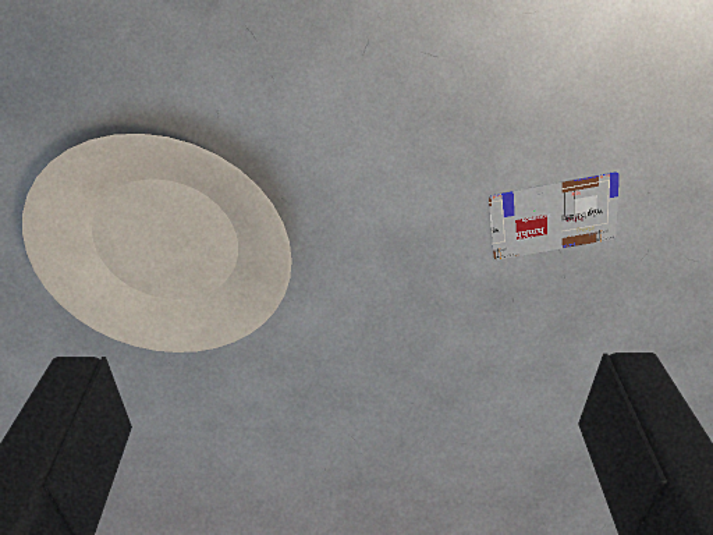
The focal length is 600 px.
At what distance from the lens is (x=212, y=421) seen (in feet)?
1.73

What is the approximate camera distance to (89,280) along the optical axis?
0.42 m

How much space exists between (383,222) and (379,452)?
0.25m

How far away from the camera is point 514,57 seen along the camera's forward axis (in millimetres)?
350

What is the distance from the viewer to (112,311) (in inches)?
17.15

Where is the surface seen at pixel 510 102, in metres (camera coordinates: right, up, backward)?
(0.094, 0.101, -0.365)

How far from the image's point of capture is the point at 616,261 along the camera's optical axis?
0.44 m

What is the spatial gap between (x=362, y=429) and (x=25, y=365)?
0.938 feet

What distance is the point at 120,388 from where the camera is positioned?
501 millimetres

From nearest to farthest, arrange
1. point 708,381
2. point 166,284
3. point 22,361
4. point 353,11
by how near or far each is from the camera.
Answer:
1. point 353,11
2. point 166,284
3. point 22,361
4. point 708,381

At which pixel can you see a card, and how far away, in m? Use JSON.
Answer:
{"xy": [554, 215], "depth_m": 0.412}

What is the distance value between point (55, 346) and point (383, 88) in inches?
12.80

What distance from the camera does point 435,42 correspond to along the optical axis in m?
0.34

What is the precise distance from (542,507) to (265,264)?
409 millimetres

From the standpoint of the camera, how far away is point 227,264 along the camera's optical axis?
1.395ft

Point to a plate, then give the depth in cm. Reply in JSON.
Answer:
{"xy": [156, 243], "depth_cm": 41.4}

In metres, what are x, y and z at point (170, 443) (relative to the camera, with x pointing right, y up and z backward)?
(-0.169, -0.160, -0.544)

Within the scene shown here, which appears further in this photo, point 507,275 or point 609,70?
point 507,275

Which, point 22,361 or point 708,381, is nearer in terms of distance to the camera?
point 22,361
